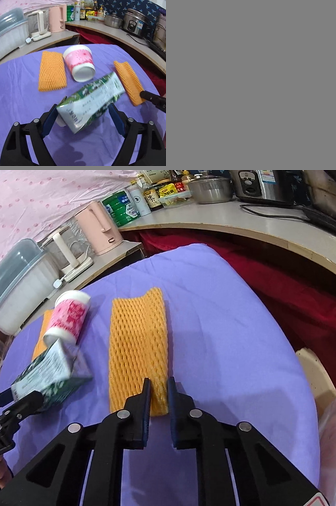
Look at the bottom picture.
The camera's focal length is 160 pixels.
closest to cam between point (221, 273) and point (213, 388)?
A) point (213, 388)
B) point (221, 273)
A
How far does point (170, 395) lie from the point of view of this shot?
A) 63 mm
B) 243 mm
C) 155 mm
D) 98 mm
D
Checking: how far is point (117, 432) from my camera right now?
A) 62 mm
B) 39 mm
A
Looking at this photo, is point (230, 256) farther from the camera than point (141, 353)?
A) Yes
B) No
A
